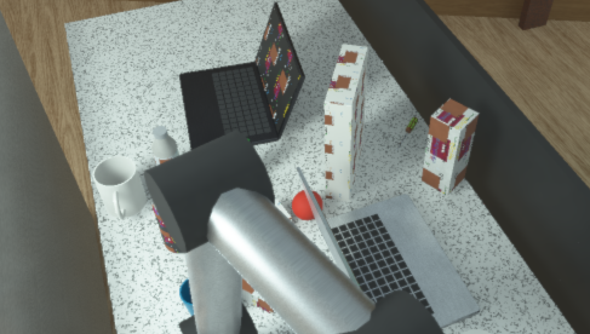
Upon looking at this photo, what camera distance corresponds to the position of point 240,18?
192.2 cm

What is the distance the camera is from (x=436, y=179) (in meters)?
1.410

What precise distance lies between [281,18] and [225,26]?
1.189 feet

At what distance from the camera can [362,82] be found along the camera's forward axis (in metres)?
1.336

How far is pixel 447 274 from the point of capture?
1267 mm

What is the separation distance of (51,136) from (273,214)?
1710mm

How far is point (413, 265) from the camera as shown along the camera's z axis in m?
1.285

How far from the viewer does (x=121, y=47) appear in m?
1.843

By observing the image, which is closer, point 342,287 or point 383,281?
point 342,287

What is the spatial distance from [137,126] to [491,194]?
2.914ft

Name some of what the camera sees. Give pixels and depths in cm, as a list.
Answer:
- box (344,121): 124.1 cm
- laptop (246,91): 167.3 cm
- mug (124,194): 137.0 cm

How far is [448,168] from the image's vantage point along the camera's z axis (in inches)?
53.50

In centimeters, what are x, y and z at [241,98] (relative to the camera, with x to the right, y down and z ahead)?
(-13.8, -17.9, 165.4)

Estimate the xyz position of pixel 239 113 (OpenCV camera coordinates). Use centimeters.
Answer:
(-14.1, -13.8, 161.7)

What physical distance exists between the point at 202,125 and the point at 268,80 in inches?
8.09

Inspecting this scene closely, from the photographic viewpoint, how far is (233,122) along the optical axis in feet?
5.234
